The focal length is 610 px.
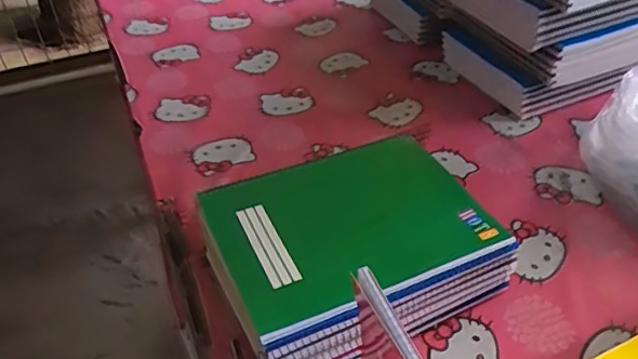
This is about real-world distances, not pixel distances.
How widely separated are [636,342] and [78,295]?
64.22 inches

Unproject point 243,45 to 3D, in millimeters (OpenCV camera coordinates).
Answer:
(-131, -236, 1083)

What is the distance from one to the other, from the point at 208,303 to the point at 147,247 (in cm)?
138.8

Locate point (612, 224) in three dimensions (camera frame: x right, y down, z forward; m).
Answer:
(0.338, 0.052, 0.675)

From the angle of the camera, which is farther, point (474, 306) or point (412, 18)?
point (412, 18)

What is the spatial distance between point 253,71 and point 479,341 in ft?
2.01

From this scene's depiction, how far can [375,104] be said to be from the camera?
916 millimetres

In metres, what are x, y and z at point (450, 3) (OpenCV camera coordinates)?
(0.208, -0.278, 0.939)

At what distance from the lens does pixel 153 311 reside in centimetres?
177.5

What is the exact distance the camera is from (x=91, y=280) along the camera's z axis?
184.9 cm

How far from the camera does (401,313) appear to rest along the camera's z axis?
53.9 centimetres

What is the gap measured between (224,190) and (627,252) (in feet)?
1.43

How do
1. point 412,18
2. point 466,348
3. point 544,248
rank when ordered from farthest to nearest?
point 412,18, point 544,248, point 466,348

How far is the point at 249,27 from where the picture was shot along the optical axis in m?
1.16

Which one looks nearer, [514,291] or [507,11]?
[514,291]

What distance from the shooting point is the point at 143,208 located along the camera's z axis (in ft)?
6.63

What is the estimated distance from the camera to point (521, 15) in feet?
2.78

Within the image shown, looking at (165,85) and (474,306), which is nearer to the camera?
(474,306)

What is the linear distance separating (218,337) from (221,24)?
72.4 centimetres

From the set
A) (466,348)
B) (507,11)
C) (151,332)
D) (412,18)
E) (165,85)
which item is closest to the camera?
(466,348)

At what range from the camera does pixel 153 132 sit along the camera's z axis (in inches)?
35.10

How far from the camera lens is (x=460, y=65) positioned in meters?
0.99

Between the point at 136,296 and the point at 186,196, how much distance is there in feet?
3.75
